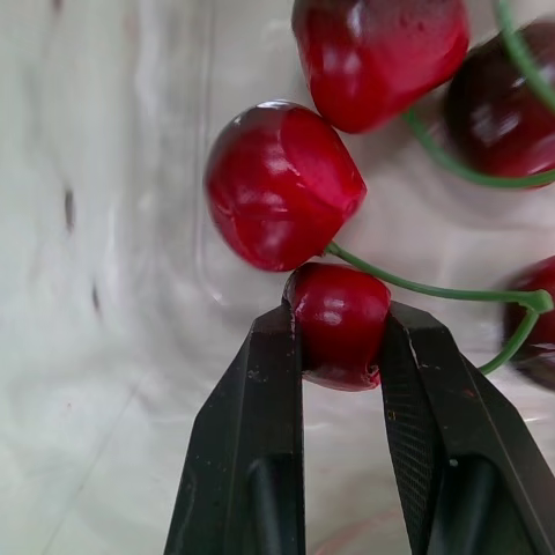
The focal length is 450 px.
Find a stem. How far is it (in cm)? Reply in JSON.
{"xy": [523, 332], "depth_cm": 9.6}
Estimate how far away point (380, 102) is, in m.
0.076
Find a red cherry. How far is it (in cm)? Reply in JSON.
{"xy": [374, 54], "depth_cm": 7.1}
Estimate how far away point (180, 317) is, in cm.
11.2
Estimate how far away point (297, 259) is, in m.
0.091
